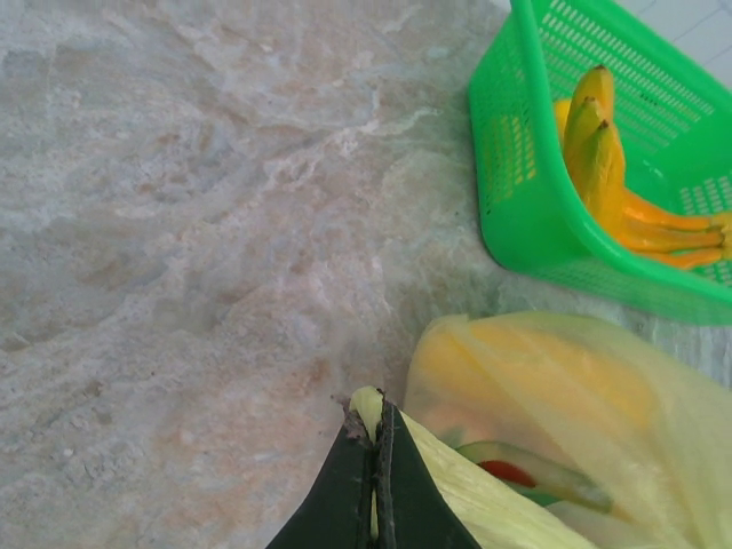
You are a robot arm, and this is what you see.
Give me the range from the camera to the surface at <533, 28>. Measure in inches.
11.4
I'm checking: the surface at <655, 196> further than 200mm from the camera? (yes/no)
Yes
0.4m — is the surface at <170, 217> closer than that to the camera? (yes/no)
Yes
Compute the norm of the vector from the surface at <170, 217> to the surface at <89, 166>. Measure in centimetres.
4.4
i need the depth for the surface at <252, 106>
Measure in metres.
0.278
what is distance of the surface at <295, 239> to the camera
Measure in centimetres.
26.1
